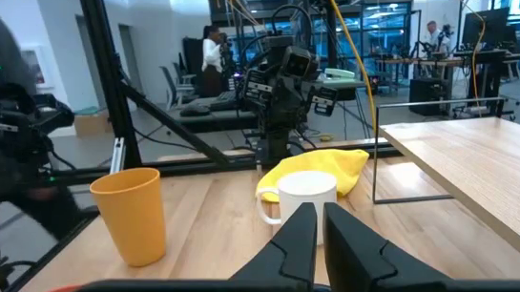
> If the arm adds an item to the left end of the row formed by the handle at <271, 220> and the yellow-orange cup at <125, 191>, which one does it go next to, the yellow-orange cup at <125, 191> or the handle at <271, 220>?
the yellow-orange cup
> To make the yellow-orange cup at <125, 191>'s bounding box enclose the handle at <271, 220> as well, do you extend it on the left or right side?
right
